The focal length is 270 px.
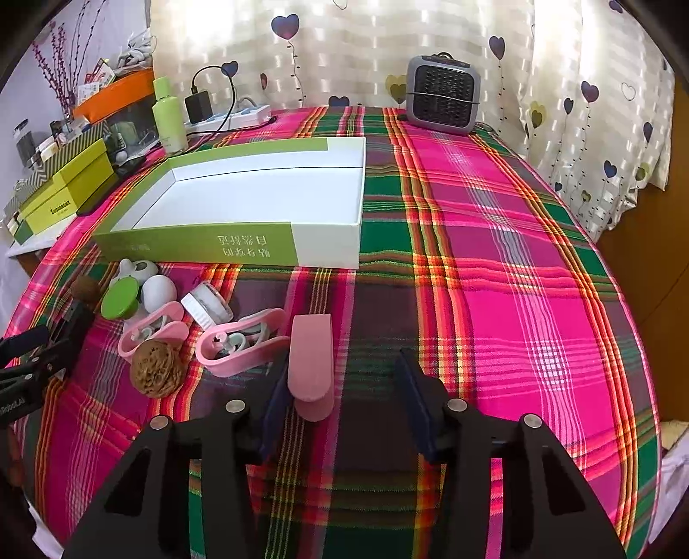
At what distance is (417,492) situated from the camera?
0.084 m

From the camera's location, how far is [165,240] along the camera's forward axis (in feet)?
0.519

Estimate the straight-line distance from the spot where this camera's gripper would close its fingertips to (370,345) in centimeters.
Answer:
1.5

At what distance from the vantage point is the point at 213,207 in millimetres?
220

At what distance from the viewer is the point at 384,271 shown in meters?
0.163

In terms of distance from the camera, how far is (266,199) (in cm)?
22.1

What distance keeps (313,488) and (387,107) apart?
653mm

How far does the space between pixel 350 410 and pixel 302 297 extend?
0.069 meters

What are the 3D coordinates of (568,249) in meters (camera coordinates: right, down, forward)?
(0.209, -0.037, 0.177)

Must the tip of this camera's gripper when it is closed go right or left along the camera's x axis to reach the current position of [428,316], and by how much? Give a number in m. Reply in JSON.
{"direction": "right", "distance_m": 0.046}

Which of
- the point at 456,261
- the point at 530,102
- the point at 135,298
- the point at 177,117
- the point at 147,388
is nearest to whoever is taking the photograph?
the point at 147,388

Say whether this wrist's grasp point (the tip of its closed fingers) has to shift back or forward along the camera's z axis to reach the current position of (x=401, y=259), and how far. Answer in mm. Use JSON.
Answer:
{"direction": "forward", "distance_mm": 40}

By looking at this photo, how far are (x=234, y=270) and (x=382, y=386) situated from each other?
0.393 ft

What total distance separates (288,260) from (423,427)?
0.125 m

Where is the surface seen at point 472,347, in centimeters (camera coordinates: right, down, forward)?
(6.9, 3.1, 12.7)

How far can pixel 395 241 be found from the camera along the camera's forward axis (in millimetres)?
180

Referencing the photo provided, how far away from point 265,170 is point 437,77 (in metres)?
0.299

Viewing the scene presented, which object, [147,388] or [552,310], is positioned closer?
[147,388]

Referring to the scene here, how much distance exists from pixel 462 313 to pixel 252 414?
0.121 meters

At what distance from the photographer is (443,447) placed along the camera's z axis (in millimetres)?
62

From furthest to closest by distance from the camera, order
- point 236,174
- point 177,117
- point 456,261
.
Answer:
1. point 177,117
2. point 236,174
3. point 456,261

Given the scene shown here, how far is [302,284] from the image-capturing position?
0.158 m

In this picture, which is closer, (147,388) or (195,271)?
(147,388)

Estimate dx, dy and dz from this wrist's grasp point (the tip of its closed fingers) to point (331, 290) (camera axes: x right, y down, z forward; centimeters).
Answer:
(-0.8, -3.5, 2.5)

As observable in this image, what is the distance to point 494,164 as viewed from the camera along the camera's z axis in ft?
0.939

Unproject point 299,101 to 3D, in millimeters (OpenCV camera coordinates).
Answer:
(-100, -428, 491)
